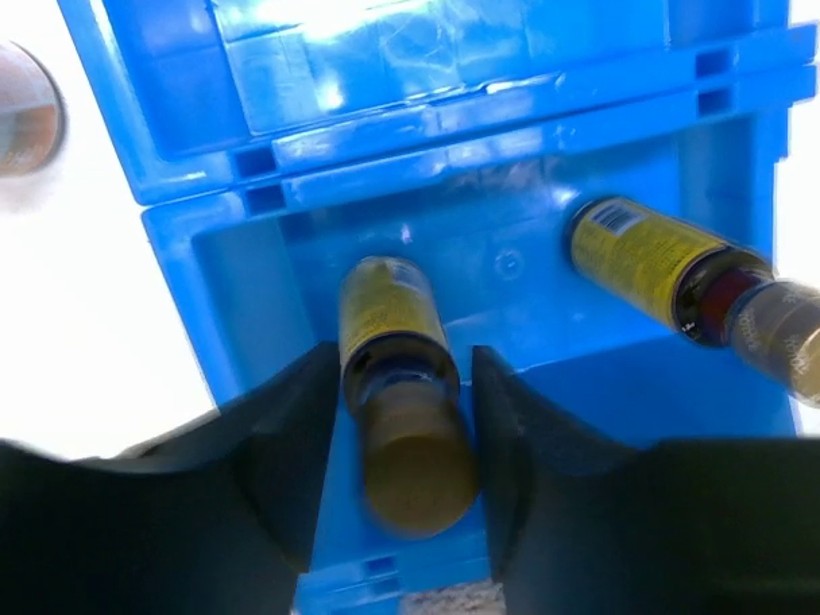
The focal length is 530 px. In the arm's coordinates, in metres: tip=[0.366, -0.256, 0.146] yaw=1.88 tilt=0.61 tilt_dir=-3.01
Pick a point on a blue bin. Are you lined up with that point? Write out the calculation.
Blue bin: pixel (397, 92)
Where the gripper would land if it went straight down: (402, 356)
Gap right in the picture ≈ 0.008 m
Gap up in the picture ≈ 0.080 m
Picture right, in the arm's axes = (cos(yaw), sin(yaw)) = (cos(1.88), sin(1.88)) = (-0.304, 0.953)
Picture up, in the arm's axes = (-sin(yaw), cos(yaw)) = (-0.953, -0.304)
Move = gap right × picture right + gap up × picture up = 0.008 × (-0.304, 0.953) + 0.080 × (-0.953, -0.304) = (-0.079, -0.017) m
New position = tip + move = (0.366, -0.256) + (-0.079, -0.017) = (0.287, -0.273) m
Length of the move = √((-0.079)² + (-0.017)²) = 0.081 m
Lined up (within 0.02 m)? 0.081 ≥ 0.02, so no
